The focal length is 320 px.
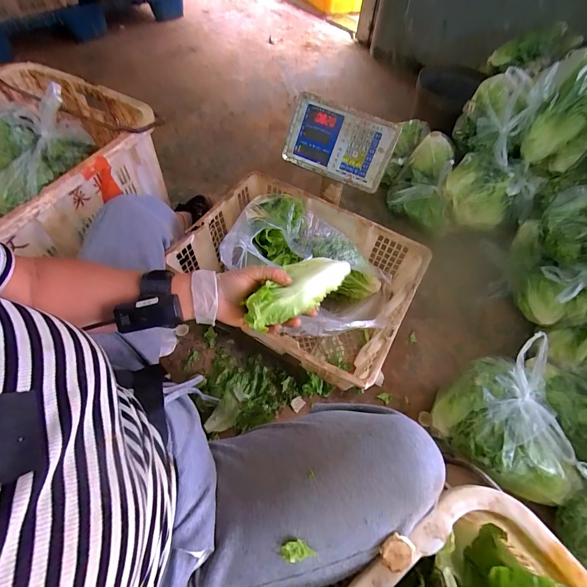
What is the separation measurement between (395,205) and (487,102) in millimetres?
366

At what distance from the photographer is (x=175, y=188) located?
3.464 ft

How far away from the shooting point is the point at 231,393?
0.741 m

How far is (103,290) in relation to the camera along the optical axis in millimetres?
372

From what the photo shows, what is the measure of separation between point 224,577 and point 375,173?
28.05 inches

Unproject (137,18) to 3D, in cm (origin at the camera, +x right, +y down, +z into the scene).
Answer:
(-80.7, -142.4, 164.6)

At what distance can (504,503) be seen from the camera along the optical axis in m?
0.353

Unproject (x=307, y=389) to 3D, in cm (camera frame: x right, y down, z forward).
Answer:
(3.3, 22.9, 75.4)

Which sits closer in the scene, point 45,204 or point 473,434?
point 45,204

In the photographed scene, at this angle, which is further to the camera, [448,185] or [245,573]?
[448,185]

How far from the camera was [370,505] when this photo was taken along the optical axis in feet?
1.047

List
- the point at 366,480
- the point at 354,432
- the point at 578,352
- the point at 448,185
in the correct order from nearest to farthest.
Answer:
the point at 366,480, the point at 354,432, the point at 578,352, the point at 448,185

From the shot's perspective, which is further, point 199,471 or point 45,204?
point 45,204

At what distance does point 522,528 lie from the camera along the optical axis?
1.130ft

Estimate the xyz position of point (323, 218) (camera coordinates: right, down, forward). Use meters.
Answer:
(0.072, -0.179, 0.760)

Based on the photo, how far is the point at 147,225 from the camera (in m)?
0.553

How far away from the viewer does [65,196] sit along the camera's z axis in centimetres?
61.3

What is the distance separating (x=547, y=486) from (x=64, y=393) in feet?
2.578

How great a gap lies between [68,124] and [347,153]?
0.648 metres

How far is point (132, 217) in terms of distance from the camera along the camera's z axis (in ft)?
1.761

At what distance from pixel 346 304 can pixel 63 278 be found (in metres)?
0.560

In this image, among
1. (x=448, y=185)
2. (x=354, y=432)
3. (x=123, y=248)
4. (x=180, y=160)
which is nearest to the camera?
(x=354, y=432)

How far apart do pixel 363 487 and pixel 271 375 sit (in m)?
0.468
